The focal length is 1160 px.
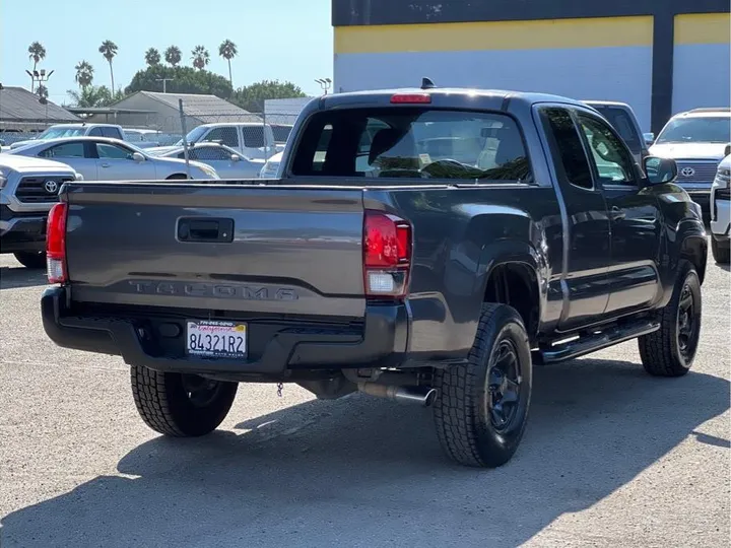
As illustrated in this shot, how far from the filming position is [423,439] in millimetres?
6773

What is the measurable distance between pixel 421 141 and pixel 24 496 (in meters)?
3.19

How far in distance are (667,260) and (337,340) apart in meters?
3.74

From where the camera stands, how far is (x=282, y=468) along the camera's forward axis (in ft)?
20.1

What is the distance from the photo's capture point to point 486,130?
277 inches

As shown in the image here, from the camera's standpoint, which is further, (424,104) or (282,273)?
(424,104)

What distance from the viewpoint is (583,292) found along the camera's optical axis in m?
7.11

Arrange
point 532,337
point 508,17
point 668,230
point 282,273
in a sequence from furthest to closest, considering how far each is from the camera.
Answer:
1. point 508,17
2. point 668,230
3. point 532,337
4. point 282,273

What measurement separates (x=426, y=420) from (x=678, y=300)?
7.90 feet

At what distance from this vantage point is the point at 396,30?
39.6 metres

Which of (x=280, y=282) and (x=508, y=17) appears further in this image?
(x=508, y=17)

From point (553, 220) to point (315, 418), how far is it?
1967 millimetres

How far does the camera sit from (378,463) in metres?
6.25

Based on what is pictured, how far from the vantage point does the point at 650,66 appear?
118ft

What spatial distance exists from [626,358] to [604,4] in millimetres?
28933

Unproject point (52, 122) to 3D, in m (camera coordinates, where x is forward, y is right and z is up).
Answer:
(53.75, -14.54, 7.05)

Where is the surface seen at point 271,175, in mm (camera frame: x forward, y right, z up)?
(20469, -1661, 1750)

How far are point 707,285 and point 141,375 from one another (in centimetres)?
906

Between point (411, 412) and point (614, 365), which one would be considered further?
point (614, 365)

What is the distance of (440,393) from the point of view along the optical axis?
5887mm

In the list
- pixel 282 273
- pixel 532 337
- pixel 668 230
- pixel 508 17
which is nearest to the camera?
pixel 282 273

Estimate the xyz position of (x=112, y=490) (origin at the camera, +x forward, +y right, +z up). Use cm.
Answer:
(569, -125, -107)

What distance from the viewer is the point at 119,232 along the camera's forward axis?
18.8ft
